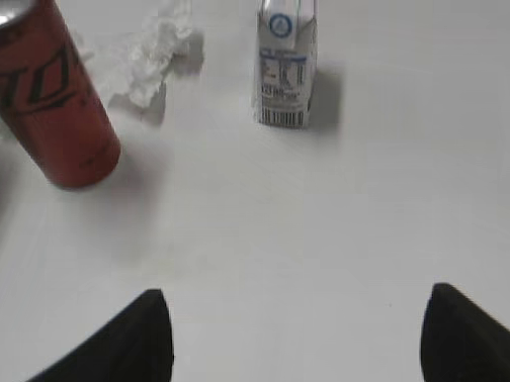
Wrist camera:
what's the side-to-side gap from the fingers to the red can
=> Left: 131mm.
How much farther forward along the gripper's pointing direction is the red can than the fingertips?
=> 164mm.
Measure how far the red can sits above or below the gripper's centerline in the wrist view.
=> Up: 34mm.
